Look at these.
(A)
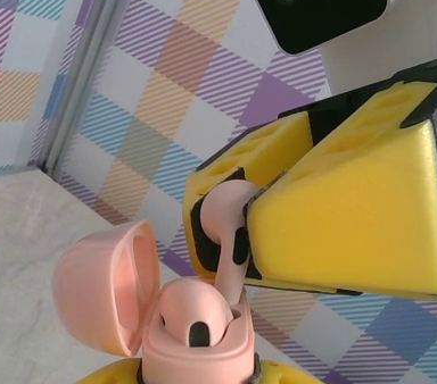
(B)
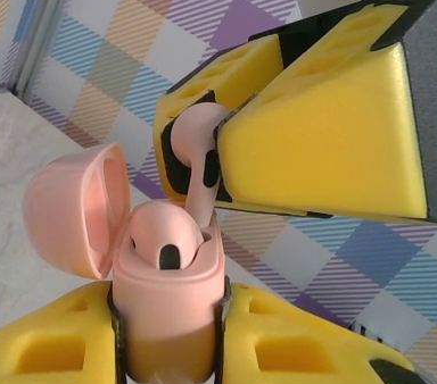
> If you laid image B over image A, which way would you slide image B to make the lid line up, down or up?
down
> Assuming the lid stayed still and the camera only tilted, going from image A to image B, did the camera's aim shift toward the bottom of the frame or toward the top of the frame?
toward the bottom of the frame
